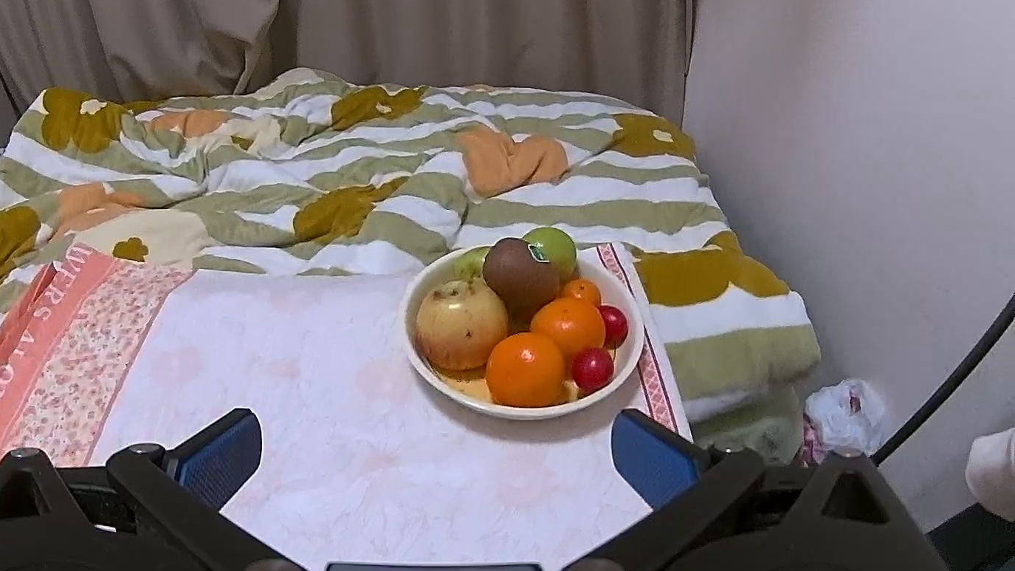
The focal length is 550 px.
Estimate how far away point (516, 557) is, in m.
0.323
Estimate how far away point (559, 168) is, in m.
1.037
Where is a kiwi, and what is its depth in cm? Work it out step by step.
Location: (517, 271)
Edge pixels: (495, 244), (545, 304)
Size in the image = √((545 - 495)² + (304 - 244)²) = 78 px
Physical size ≈ 6.2 cm
Depth = focal length × physical size / size in the image = 550 × 6.2 / 78 = 43.7 cm
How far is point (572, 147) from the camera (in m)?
1.079
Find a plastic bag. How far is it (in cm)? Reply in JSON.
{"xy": [844, 417], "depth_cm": 65.6}
